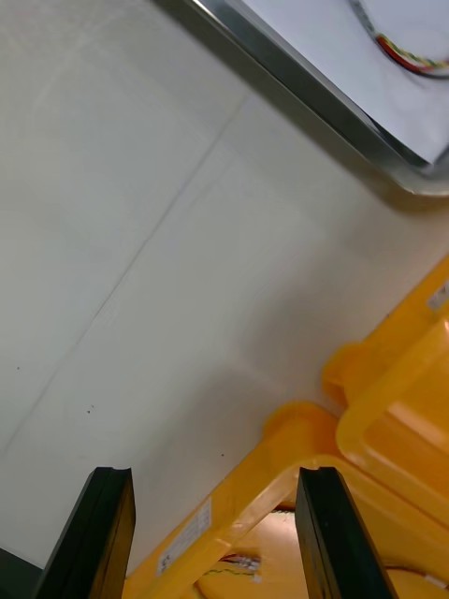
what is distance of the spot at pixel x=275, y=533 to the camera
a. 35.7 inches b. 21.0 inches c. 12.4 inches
c
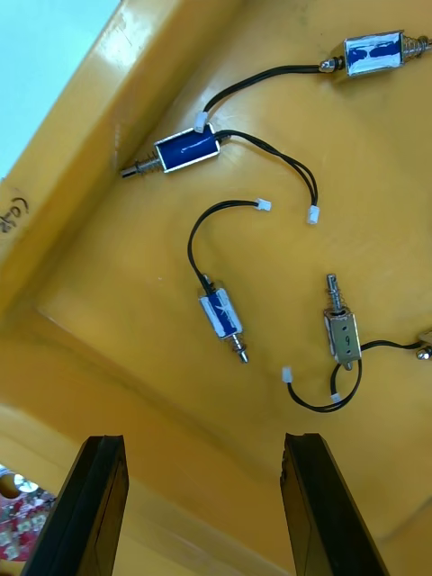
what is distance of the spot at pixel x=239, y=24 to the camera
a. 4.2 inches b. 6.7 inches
b
